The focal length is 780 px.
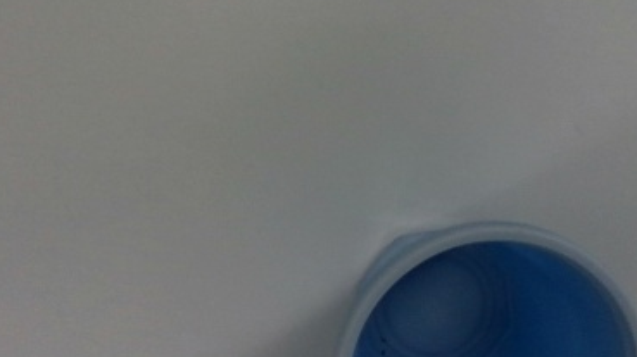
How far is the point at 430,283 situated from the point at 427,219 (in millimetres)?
20

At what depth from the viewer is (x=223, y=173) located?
23.6 cm

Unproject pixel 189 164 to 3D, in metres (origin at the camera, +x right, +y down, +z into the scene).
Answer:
(-0.038, -0.004, 0.235)

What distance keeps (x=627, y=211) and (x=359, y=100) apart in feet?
0.300

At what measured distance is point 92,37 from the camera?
23.0 cm

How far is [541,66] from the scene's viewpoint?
0.234 metres

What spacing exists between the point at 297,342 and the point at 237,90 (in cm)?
7.9

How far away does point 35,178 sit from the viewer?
0.234m

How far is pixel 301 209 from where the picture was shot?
23.8 centimetres

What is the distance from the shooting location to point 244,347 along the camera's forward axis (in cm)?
24.2

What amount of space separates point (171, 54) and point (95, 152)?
3.6 cm

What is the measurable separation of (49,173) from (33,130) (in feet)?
0.043

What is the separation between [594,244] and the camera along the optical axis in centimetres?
24.3

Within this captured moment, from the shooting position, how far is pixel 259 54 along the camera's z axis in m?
0.232

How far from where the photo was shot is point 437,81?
23.4cm

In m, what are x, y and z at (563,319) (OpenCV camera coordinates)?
(0.073, 0.042, 0.229)

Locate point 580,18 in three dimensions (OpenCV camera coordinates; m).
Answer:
(0.079, -0.048, 0.232)

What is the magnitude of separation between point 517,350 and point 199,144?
114mm
